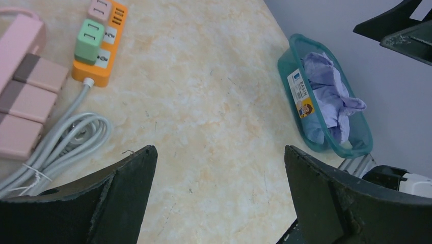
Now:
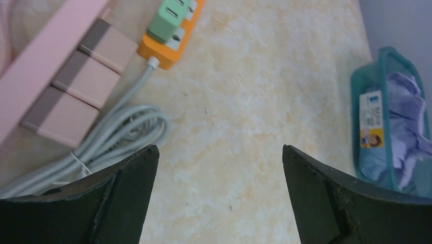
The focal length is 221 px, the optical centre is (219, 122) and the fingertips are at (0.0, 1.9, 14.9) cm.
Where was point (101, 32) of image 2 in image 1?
[32, 63]
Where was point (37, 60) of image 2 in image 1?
out of view
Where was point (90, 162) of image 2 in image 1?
[43, 168]
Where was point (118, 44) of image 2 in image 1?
[50, 70]
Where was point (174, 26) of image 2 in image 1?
[95, 46]
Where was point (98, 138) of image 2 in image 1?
[46, 147]
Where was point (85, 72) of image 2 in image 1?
[24, 95]
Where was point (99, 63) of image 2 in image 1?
[35, 87]
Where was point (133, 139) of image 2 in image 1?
[80, 143]
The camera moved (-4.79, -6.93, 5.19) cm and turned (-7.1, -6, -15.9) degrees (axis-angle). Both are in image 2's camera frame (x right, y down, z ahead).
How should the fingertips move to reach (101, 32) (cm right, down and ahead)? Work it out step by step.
Same point in image 1: (32, 63)
Lens distortion: small
Corrected for the turn = (32, 63) rotated by (7.1, 6, 15.9) degrees = (85, -7)
Parallax in y = -7 − 32 = -39 px
Pixels from centre = -7 − 122 = -129 px
Depth = (focal length × move down − pixels from centre × move ahead) ÷ parallax = (221 × (-6.93) − (-129) × 5.19) ÷ (-39) = (-1531.53 − (-669.51)) ÷ (-39) = -862.02 ÷ (-39) = 22.1 cm
Right of the camera ≈ -12.0 cm
Down from the camera ≈ -9.1 cm
From the fingertips = (right, down, depth) − fingertips = (-12.0, -9.1, 22.1) − (0.0, 1.9, 14.9) = (-12.0, -11.0, 7.2) cm
Would the fingertips close on that exact spot? no
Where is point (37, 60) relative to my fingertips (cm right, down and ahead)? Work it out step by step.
Same point in image 1: out of view, so can't triangulate
Depth by eye ≈ 18.2 cm
Right of the camera ≈ -15.2 cm
Down from the camera ≈ -5.1 cm
From the fingertips = (right, down, depth) − fingertips = (-15.2, -5.1, 18.2) − (0.0, 1.9, 14.9) = (-15.2, -7.0, 3.3) cm
Would the fingertips close on that exact spot? no
